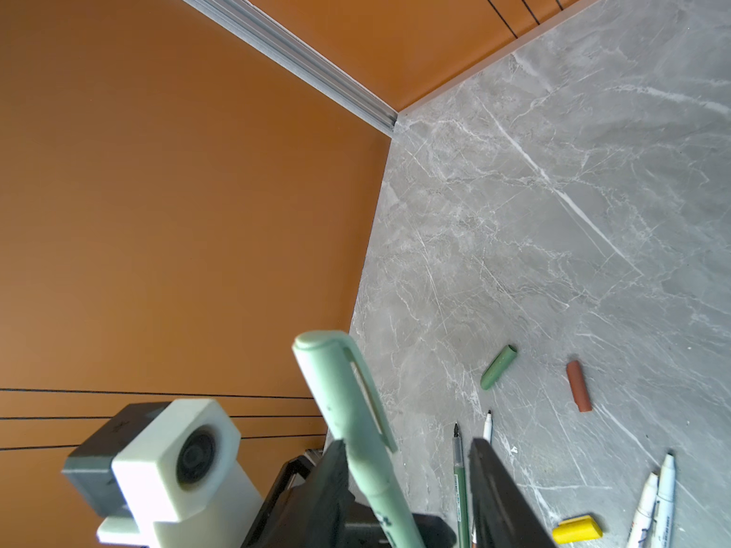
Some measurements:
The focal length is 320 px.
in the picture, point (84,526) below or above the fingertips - Below
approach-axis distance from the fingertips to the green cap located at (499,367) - 0.214 meters
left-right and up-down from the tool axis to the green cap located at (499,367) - Right: 0.106 meters and down: 0.163 meters
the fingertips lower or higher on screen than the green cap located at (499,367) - Lower
